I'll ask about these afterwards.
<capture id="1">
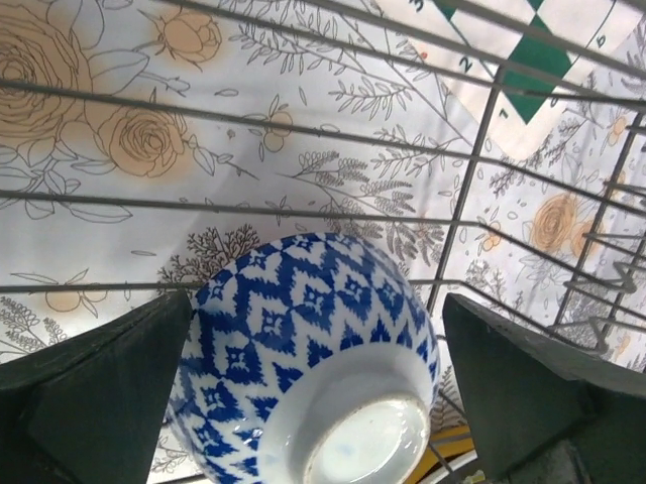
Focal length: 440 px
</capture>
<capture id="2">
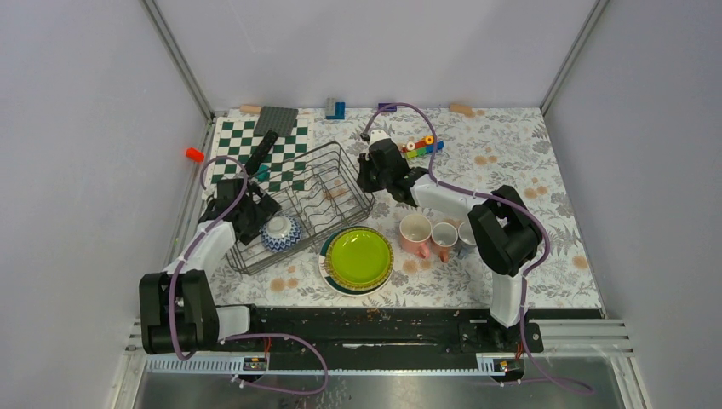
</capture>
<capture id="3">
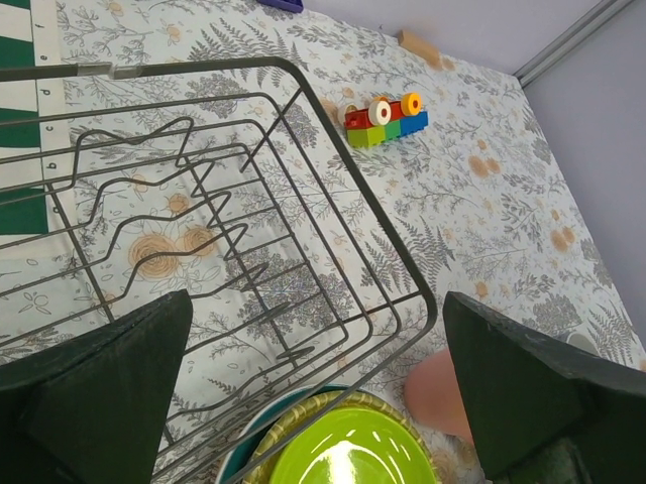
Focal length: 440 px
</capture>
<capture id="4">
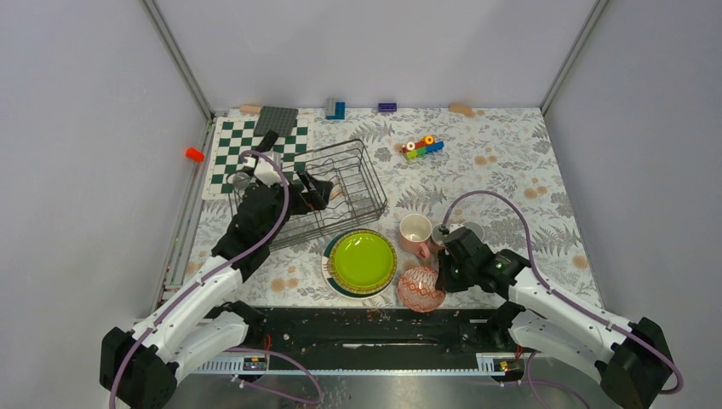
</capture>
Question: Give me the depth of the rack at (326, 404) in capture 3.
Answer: 32.0 centimetres.

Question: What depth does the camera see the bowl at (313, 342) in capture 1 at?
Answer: 13.2 centimetres.

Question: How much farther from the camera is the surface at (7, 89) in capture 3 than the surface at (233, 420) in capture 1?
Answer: 21.7 centimetres.

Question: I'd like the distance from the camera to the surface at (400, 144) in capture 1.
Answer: 20.2 centimetres.

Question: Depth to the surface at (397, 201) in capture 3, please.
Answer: 53.1 centimetres.

